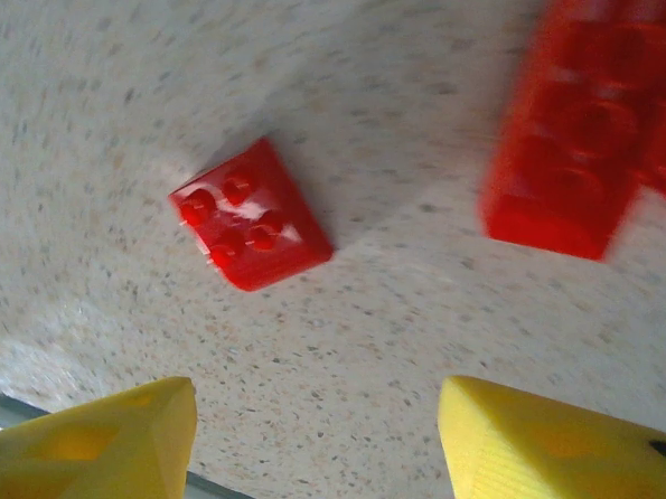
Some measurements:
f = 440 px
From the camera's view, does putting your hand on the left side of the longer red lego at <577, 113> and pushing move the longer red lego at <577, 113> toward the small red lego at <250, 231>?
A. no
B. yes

A

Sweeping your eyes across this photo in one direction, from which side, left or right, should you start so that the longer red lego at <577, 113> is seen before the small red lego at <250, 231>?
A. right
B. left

A

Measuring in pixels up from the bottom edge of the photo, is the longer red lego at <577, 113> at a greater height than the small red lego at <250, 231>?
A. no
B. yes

B

